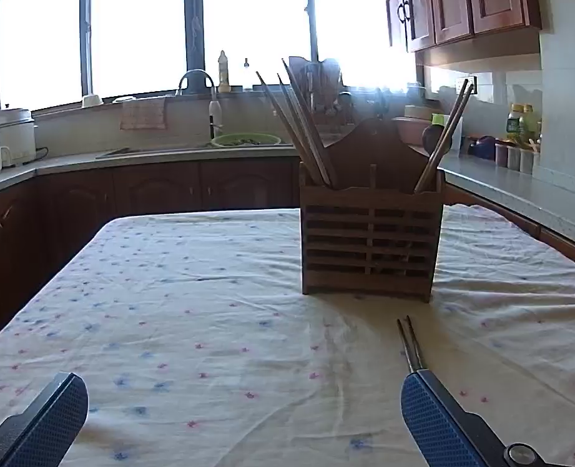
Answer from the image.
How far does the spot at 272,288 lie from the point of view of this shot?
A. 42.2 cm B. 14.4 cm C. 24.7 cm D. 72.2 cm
A.
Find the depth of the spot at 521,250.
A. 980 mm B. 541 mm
B.
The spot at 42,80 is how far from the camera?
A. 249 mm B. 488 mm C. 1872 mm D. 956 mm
C.
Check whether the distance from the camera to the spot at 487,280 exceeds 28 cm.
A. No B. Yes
B.
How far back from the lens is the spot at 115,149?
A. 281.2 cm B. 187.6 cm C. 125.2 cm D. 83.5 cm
B.
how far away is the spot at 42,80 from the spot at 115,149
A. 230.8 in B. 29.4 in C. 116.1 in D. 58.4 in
B.
